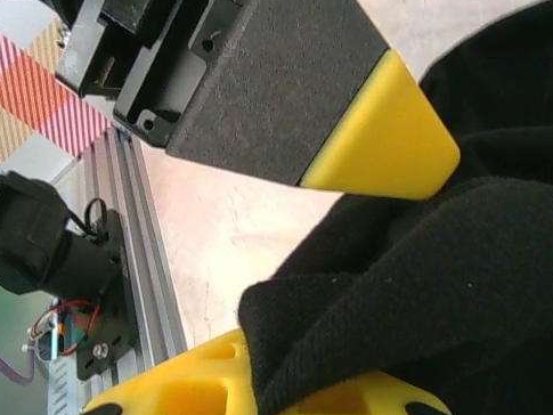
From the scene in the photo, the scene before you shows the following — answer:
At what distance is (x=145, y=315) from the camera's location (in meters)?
0.393

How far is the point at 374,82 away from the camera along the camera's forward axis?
0.094 metres

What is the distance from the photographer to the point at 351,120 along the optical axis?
0.096 metres

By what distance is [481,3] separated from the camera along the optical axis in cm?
37.3

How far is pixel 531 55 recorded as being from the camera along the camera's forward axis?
283mm

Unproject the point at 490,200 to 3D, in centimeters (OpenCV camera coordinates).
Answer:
(3.8, -0.1, 8.1)

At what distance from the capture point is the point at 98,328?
1.351ft

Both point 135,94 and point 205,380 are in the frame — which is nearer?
point 205,380

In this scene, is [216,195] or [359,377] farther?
[216,195]

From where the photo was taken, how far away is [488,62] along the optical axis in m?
0.301

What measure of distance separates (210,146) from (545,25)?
0.881 feet

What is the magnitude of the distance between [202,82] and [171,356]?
11.61 inches

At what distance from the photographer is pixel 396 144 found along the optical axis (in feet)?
0.336

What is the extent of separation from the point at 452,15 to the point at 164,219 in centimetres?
33.4

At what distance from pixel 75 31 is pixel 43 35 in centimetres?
56.5

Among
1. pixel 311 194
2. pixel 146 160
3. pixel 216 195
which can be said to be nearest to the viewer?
pixel 311 194

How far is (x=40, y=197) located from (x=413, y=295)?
15.04 inches

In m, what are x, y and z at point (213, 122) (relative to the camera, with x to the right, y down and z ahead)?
(-0.015, -0.020, 0.103)

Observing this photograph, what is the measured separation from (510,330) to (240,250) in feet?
1.020

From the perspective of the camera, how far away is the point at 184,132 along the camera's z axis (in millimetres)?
105

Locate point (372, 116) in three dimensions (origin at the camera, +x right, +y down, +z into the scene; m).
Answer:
(0.020, -0.019, 0.096)

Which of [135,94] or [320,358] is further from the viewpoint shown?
[135,94]

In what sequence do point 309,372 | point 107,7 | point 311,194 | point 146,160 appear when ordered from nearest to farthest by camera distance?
point 309,372 < point 107,7 < point 311,194 < point 146,160
